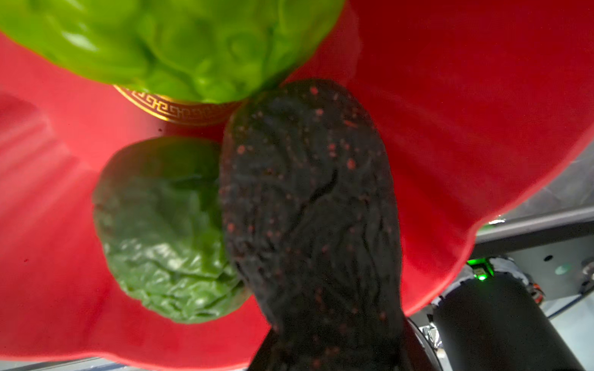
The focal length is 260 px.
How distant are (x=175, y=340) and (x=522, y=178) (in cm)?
15.7

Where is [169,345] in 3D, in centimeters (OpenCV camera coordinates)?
(-5.8, 7.0, 13.2)

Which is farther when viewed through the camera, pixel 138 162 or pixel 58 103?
pixel 58 103

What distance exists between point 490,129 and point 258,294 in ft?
0.28

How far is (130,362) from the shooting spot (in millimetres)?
129

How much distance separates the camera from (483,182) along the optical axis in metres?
0.07

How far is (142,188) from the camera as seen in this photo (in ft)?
0.28

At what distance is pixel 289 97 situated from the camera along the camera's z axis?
0.222 ft

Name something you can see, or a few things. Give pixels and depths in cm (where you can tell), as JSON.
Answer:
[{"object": "lime-green bumpy fruit", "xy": [162, 19], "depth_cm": 5.1}, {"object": "green avocado", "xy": [162, 232], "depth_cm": 8.3}, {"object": "dark avocado", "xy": [308, 213]}]

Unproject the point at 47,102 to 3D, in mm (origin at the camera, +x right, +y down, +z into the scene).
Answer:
(-94, -30, 113)

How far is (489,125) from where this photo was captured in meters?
0.07

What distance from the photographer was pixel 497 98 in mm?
68

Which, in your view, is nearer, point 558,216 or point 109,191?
point 109,191

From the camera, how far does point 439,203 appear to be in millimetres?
87

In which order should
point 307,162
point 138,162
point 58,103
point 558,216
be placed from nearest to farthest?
1. point 307,162
2. point 138,162
3. point 58,103
4. point 558,216

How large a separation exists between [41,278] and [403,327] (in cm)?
15.0

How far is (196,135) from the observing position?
0.12 metres

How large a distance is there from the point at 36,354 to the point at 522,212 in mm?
247
